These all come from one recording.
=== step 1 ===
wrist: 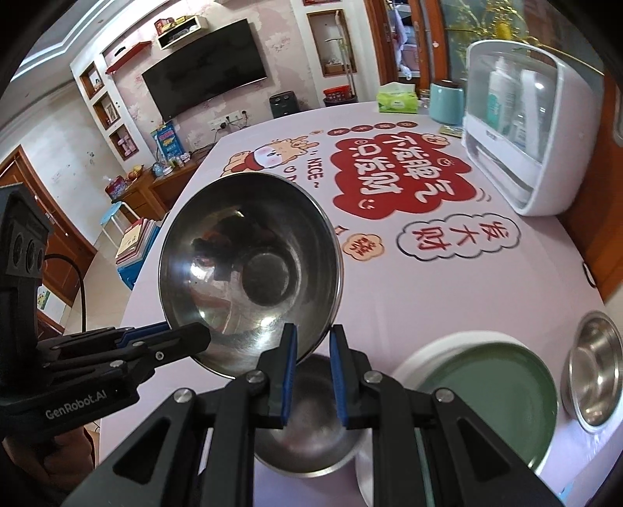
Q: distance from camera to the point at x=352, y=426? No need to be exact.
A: around 7 centimeters
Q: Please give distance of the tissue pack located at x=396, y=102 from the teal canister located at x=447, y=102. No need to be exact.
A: around 18 centimeters
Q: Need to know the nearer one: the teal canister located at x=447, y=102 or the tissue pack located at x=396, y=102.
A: the teal canister
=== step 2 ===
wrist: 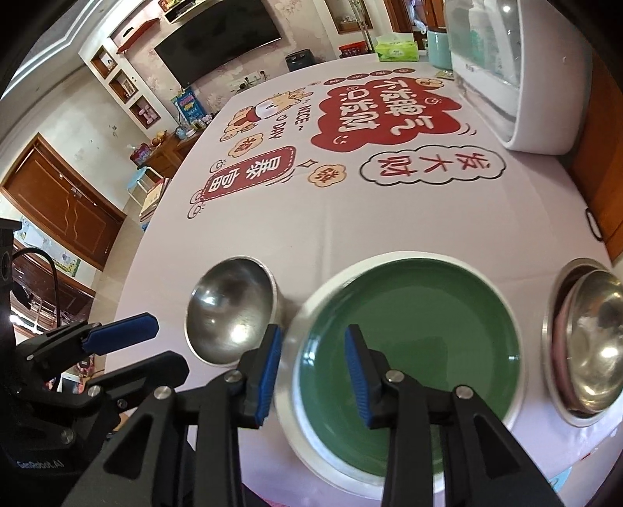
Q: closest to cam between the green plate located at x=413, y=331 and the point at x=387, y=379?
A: the point at x=387, y=379
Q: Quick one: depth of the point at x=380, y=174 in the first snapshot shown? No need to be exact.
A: around 42 centimeters
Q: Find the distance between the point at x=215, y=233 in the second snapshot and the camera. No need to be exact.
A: around 36 centimeters
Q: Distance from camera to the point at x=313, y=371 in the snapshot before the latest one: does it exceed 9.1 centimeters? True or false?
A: true
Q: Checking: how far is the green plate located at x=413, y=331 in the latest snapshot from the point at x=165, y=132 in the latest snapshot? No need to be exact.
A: around 288 centimeters
